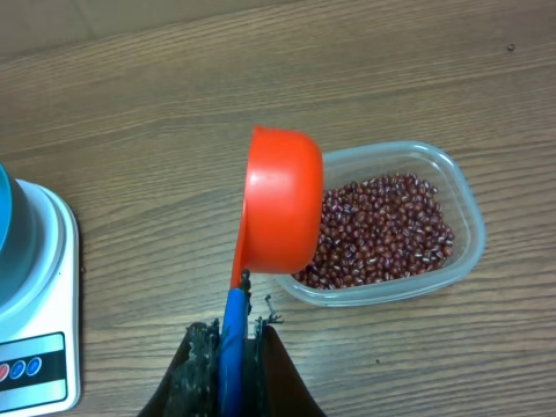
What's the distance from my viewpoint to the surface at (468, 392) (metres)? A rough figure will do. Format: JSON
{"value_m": 0.31}
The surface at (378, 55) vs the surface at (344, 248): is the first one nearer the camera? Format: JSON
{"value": false}
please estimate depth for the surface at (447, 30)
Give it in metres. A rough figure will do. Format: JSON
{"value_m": 0.46}
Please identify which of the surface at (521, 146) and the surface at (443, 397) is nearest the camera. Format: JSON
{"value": "surface at (443, 397)"}
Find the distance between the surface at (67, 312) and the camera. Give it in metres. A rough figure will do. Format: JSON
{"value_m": 0.31}
